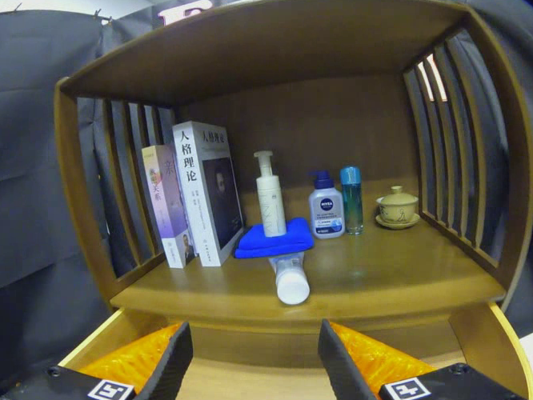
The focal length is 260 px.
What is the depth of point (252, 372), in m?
0.302
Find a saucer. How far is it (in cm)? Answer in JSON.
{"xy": [398, 226], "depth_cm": 44.4}
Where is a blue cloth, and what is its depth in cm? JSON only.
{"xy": [274, 242], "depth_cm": 44.5}
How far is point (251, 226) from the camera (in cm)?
59.9
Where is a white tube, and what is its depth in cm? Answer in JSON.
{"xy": [290, 279], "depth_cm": 27.7}
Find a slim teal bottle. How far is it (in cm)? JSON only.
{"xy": [352, 199], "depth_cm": 45.1}
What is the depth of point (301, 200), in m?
0.576
